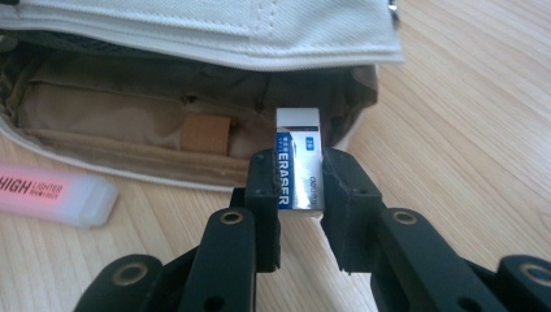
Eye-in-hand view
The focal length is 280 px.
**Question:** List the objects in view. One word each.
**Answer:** Eraser, highlighter, pouch, gripper, table

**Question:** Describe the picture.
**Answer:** A gripper holds an eraser in front of an open fabric pouch on a wooden surface, with a highlighter lying to the left.

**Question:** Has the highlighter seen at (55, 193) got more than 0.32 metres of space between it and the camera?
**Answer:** no

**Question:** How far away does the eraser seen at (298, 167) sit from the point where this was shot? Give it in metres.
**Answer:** Approximately 0.092 metres.

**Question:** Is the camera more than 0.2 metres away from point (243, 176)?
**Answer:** no

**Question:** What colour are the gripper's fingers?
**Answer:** The gripper's fingers are black.

